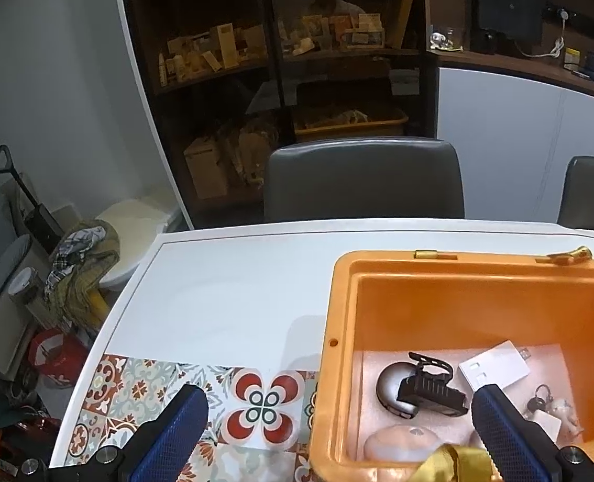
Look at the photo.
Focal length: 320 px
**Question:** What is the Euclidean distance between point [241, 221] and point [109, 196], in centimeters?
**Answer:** The estimated distance from point [109, 196] to point [241, 221] is 87.9 centimeters.

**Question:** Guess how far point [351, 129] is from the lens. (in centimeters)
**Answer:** Point [351, 129] is at a depth of 97.0 centimeters.

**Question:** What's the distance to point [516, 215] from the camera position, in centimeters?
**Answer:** Point [516, 215] is at a depth of 90.2 centimeters.

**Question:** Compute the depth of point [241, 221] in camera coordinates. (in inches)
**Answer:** The depth of point [241, 221] is 47.8 inches.

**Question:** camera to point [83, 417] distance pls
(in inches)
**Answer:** Point [83, 417] is at a depth of 13.4 inches.

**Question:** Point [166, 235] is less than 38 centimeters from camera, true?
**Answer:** no

